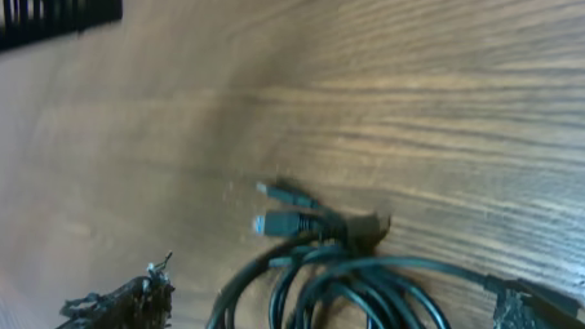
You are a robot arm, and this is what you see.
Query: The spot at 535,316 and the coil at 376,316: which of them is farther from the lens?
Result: That would be the coil at 376,316.
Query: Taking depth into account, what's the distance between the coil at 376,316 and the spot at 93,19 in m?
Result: That's roughly 0.184 m.
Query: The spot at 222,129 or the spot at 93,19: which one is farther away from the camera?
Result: The spot at 222,129 is the more distant one.
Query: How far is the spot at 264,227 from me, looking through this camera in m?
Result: The depth is 0.271 m.
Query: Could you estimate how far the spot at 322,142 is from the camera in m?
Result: Approximately 0.281 m.
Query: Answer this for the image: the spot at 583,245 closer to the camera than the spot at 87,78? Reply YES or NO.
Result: YES.
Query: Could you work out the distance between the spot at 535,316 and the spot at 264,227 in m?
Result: Best guess: 0.207 m.
